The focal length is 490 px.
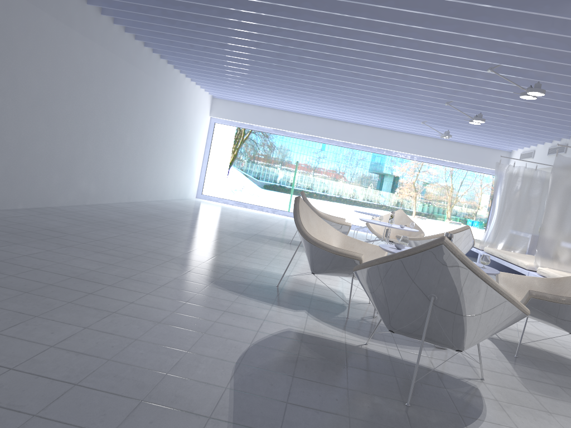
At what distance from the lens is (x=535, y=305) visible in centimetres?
323

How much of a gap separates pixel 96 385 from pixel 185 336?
2.32 ft

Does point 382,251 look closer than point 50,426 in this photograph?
No

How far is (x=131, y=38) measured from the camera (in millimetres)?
7143

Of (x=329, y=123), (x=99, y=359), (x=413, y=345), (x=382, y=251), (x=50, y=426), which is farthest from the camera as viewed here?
(x=329, y=123)

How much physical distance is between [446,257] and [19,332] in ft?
6.15

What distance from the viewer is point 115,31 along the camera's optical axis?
21.9 feet

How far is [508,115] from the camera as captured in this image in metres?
7.45

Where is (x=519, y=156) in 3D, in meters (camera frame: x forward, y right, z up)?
(10.58, 5.00, 1.22)

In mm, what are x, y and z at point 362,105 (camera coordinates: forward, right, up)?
(9024, 1399, 1979)

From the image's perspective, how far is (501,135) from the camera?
9.47 metres

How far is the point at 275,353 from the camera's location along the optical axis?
8.14 feet

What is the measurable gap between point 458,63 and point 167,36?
3885 mm

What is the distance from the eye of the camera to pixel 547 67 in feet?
16.5

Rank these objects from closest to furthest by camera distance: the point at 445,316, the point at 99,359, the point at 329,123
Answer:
the point at 99,359 < the point at 445,316 < the point at 329,123

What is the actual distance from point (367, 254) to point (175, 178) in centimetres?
700

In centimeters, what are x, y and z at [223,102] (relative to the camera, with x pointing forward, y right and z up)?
(1179, -148, 267)

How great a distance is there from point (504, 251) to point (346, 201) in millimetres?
5722

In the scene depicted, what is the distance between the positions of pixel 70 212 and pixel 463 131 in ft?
24.5

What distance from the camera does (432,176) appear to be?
516 inches

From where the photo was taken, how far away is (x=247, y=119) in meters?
11.8

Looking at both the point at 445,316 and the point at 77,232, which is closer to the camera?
the point at 445,316

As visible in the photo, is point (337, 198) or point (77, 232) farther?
point (337, 198)
